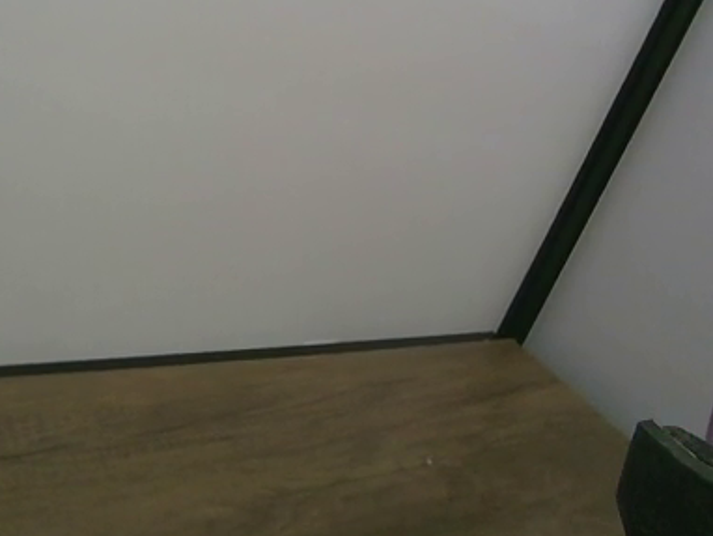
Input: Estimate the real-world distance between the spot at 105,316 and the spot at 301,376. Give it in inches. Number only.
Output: 8.3
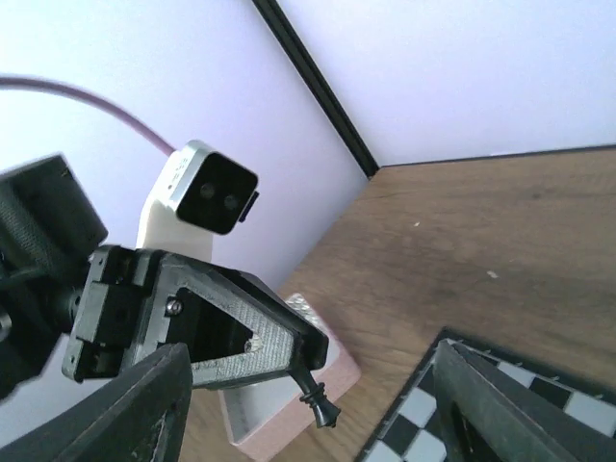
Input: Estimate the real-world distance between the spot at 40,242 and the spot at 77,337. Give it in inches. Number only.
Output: 2.9
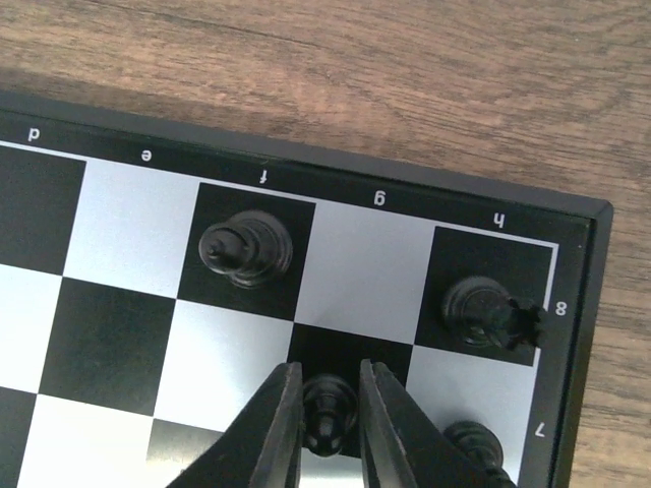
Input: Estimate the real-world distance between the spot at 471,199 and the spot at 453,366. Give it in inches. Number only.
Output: 1.7
